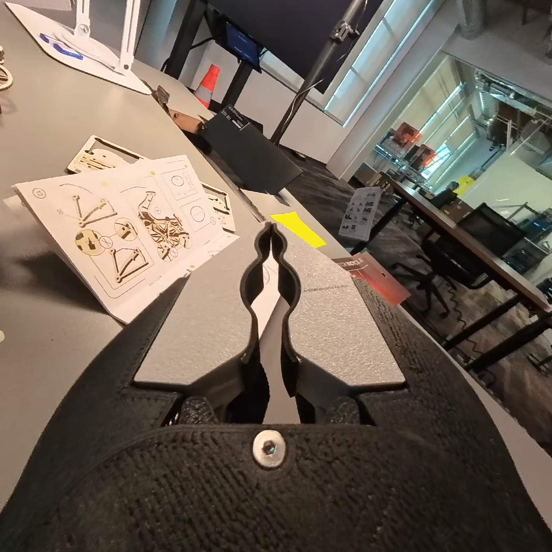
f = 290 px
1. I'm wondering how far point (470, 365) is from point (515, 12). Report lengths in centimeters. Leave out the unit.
491.4
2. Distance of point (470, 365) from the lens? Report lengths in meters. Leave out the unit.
1.928
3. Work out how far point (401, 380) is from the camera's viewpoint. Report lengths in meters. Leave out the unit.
0.068
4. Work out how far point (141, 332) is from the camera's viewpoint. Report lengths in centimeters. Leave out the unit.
7.9
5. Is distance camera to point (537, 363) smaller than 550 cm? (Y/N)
Y.
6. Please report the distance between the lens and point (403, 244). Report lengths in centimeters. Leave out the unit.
417.6
